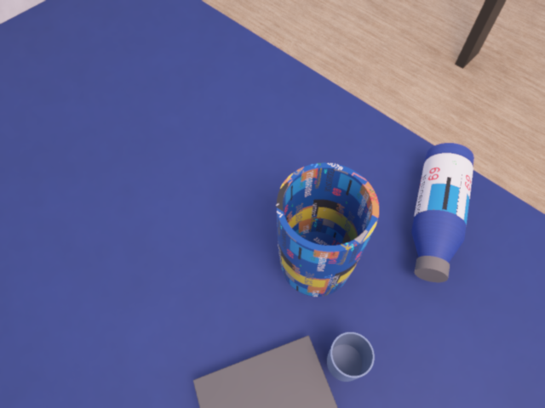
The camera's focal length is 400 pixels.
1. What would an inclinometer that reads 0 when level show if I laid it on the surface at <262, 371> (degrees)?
Approximately 0 degrees
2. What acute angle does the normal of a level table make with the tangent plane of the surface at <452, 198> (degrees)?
Approximately 84 degrees
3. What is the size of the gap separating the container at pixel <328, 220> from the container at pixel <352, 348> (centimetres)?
Approximately 4.4cm
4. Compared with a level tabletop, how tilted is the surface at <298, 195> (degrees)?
Approximately 90 degrees
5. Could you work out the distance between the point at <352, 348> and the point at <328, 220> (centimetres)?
Approximately 12.2cm
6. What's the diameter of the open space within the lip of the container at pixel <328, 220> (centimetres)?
Approximately 6.9cm
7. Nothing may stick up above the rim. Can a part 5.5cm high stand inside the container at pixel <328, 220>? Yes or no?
Yes
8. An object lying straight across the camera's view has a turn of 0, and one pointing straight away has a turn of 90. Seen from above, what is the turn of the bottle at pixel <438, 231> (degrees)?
Approximately 71 degrees
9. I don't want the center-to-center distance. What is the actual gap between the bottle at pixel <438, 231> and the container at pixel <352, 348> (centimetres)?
Approximately 8.9cm
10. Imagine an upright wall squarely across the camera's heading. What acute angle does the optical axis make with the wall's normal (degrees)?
Approximately 61 degrees
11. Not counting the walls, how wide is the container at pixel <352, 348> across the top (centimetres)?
Approximately 3.3cm
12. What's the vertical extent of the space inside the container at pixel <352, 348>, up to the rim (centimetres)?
Approximately 4.2cm
